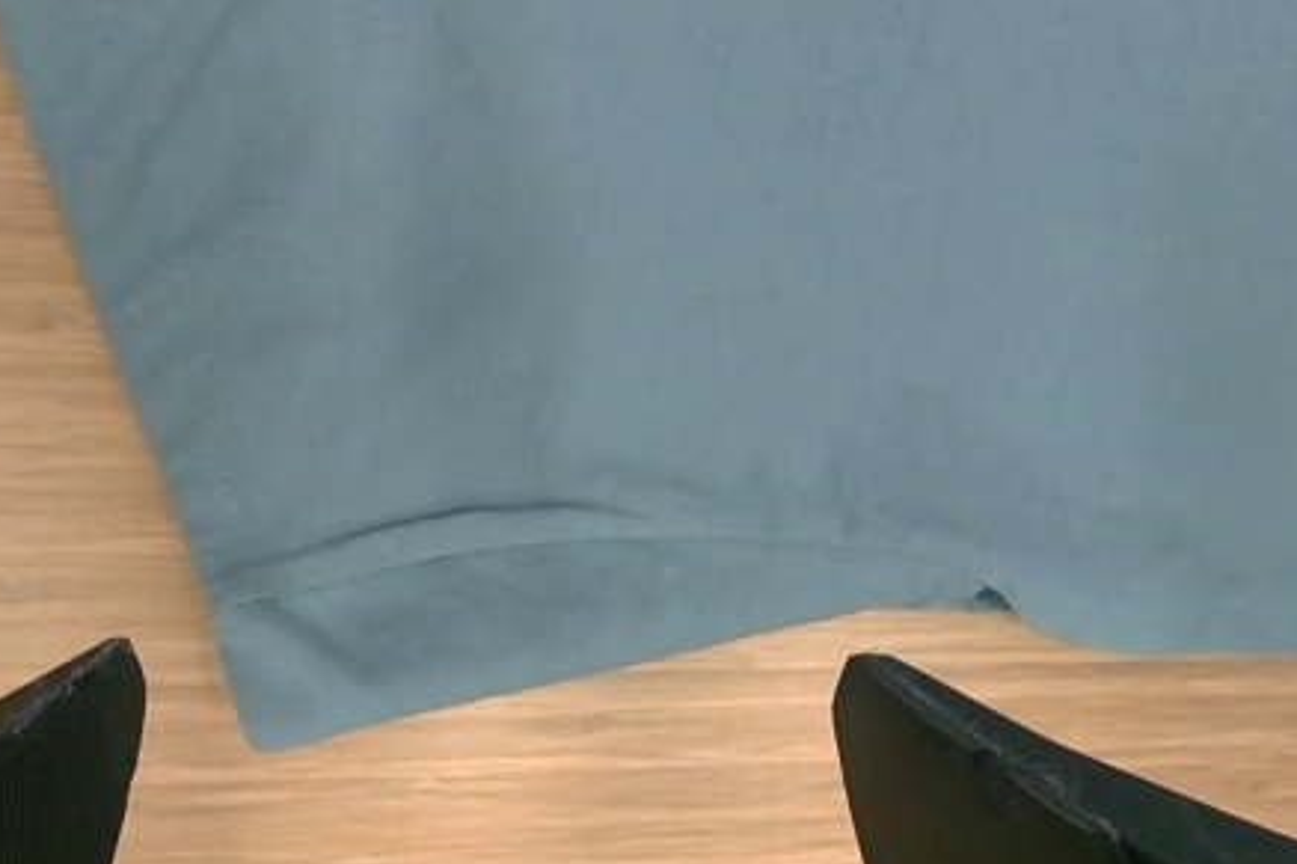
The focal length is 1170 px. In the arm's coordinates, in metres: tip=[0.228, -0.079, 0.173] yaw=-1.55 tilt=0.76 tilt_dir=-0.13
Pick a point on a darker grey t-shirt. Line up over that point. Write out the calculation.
Darker grey t-shirt: at (645, 230)
Spot straight below the gripper: (416, 515)
Offset right in the picture ≈ 0.061 m
Offset up in the picture ≈ 0.075 m
Picture right, in the arm's axes = (cos(yaw), sin(yaw)) = (cos(-1.55), sin(-1.55)) = (0.021, -1.000)
Picture up, in the arm's axes = (-sin(yaw), cos(yaw)) = (1.000, 0.021)
Move = offset right · picture right + offset up · picture up = 0.061 · (0.021, -1.000) + 0.075 · (1.000, 0.021) = (0.076, -0.059) m
Target = tip + move = (0.228, -0.079) + (0.076, -0.059) = (0.304, -0.138) m
Length of the move = √(0.076² + (-0.059)²) = 0.096 m
Lined up before moving (within 0.02 m)? 0.096 ≥ 0.02, so no
